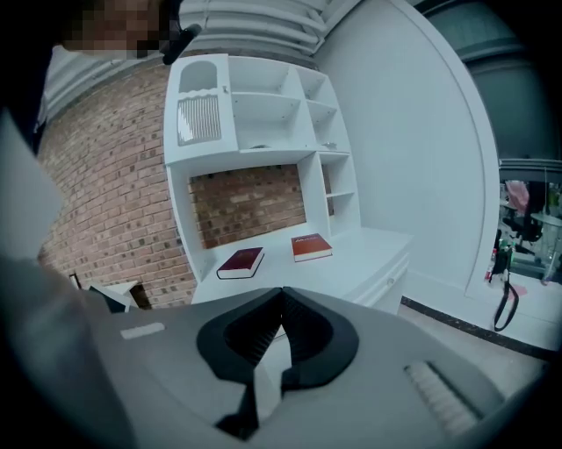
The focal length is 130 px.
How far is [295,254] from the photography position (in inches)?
22.14

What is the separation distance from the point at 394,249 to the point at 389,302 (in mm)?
501

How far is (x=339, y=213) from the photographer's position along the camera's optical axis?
96.7cm

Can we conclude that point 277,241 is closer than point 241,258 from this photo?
No

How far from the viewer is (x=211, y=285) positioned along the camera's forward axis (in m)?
0.464

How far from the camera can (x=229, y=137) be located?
1.543ft

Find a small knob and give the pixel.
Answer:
(391, 281)

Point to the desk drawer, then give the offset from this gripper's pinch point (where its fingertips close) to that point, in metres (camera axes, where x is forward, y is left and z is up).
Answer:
(371, 293), offset (0.272, -0.314, -0.194)

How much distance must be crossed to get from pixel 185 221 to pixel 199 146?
0.319 meters

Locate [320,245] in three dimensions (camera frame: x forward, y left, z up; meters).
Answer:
(0.607, -0.173, -0.107)

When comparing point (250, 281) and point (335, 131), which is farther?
point (335, 131)

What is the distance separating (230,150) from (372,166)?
1010mm

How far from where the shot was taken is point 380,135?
0.738 meters

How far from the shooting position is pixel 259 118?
0.712 m

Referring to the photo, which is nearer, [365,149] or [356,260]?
[356,260]

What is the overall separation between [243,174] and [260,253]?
0.519m

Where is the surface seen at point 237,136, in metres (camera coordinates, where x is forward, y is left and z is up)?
(0.699, 0.276, 0.521)

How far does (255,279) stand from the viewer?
0.476 m

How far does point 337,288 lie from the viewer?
1.141 feet
